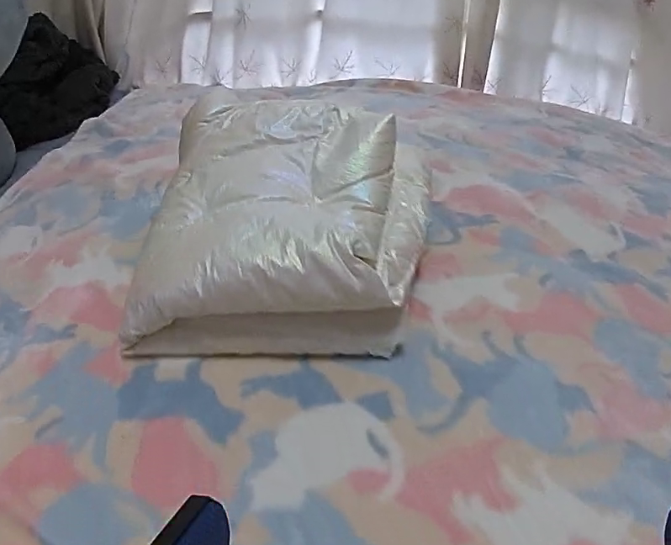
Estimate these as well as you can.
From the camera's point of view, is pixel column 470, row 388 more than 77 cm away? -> No.
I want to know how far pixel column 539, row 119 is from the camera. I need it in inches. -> Depth: 44 in.
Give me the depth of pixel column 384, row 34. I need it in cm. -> That's 131 cm.
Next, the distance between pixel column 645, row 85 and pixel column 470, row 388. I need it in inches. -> Roughly 49 in in a straight line.
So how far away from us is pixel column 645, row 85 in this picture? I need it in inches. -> 47 in from the camera.
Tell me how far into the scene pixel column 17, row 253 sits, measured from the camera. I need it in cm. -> About 64 cm from the camera.
